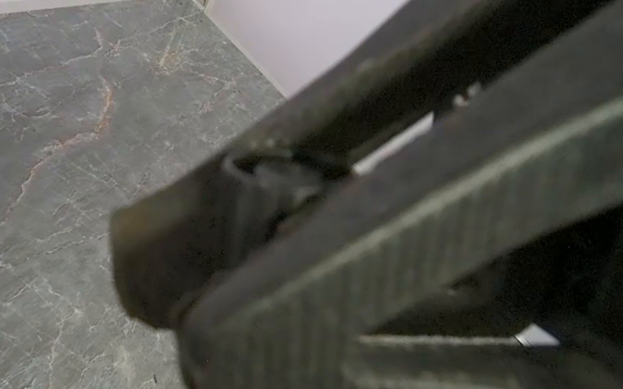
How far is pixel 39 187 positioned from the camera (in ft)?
1.202

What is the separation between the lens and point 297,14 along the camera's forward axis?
684 millimetres

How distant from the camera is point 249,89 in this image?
2.011 ft

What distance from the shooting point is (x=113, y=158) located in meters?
0.428

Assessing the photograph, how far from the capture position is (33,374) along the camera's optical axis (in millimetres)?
281

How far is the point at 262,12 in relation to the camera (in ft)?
2.318

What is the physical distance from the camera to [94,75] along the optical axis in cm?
48.1

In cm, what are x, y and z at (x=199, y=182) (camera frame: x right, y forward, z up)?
(-1.3, 5.6, 0.1)

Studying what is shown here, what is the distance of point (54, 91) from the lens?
1.440 ft

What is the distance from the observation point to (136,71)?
519 mm

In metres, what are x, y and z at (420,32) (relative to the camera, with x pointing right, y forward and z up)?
(0.012, 0.065, 0.017)
